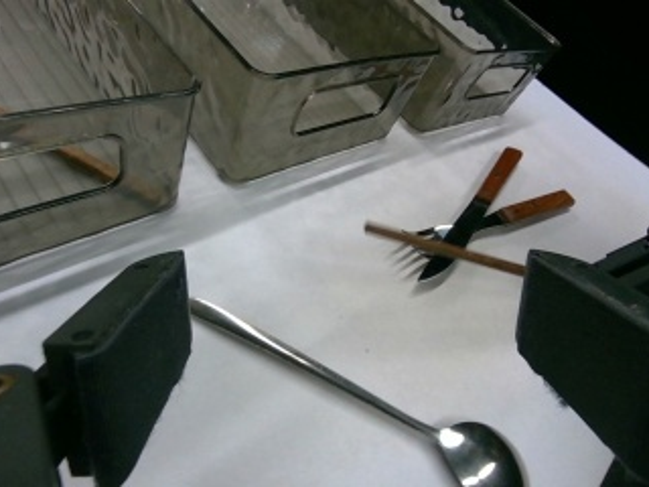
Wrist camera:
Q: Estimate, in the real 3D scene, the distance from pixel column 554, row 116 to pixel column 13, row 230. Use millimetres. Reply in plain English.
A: The 3D distance between pixel column 554, row 116 and pixel column 13, row 230 comes to 510 millimetres.
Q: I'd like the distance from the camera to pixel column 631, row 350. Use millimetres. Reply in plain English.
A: The depth of pixel column 631, row 350 is 70 millimetres.
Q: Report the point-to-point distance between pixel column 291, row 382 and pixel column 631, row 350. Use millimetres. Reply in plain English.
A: Pixel column 631, row 350 lies at a distance from pixel column 291, row 382 of about 151 millimetres.
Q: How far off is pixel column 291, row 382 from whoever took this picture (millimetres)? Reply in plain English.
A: Pixel column 291, row 382 appears at a camera distance of 199 millimetres.
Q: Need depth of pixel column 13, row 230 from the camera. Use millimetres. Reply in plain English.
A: Seen from the camera, pixel column 13, row 230 lies at a depth of 172 millimetres.
